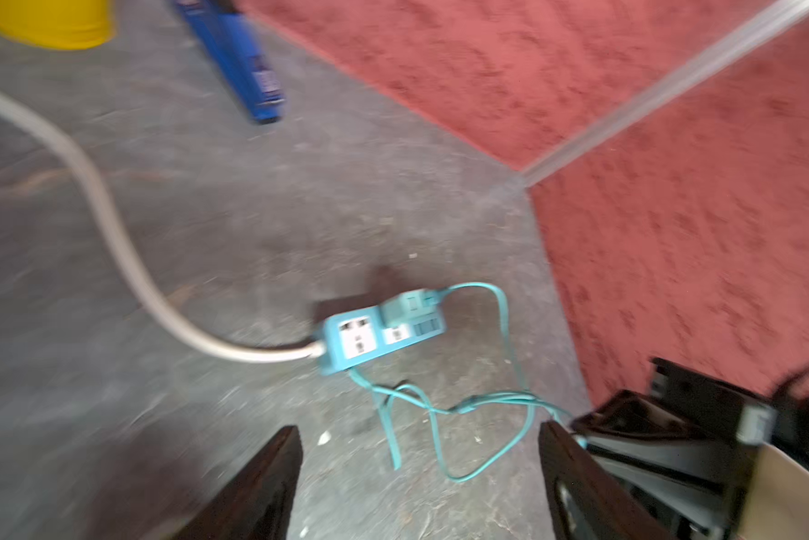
gripper pushed 400 millimeters where it points... still short of the power strip near (364, 338)? Return JSON.
=> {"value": false}
For alignment with the power strip near (364, 338), would you move the gripper left or right? Return JSON.
=> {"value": "left"}
